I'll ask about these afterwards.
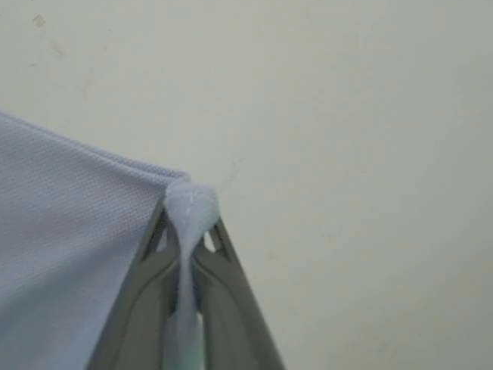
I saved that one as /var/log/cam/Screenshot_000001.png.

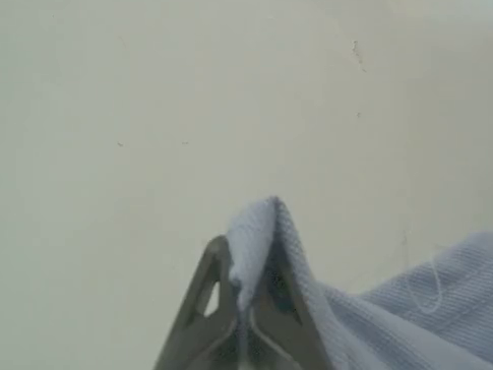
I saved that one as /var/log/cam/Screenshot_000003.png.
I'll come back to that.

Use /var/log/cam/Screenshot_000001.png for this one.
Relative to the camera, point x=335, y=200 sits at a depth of 0.568 m.
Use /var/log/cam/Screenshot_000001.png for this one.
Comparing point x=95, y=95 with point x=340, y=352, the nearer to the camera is point x=95, y=95.
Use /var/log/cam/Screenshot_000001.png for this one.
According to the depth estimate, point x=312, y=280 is 0.593 m from the camera.
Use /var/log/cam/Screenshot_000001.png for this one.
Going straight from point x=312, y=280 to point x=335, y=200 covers 0.126 m.
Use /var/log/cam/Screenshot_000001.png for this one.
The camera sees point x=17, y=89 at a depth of 0.462 m.
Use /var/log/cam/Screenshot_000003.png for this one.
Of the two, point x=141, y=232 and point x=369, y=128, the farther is point x=369, y=128.
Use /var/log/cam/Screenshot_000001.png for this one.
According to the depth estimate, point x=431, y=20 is 0.535 m from the camera.
